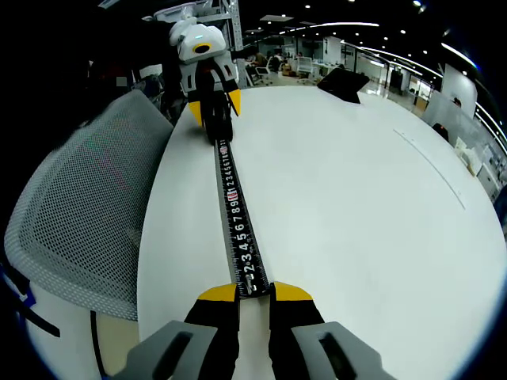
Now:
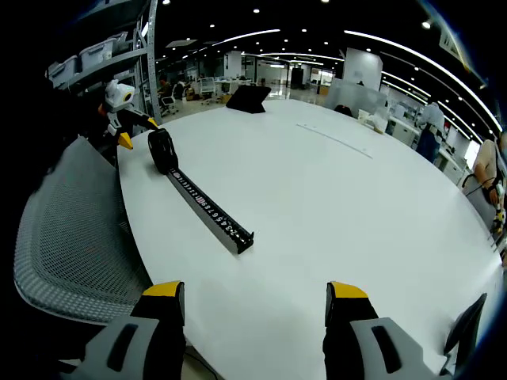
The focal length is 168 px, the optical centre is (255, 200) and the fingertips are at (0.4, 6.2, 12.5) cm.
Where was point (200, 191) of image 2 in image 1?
[237, 181]
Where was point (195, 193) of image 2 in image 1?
[231, 182]
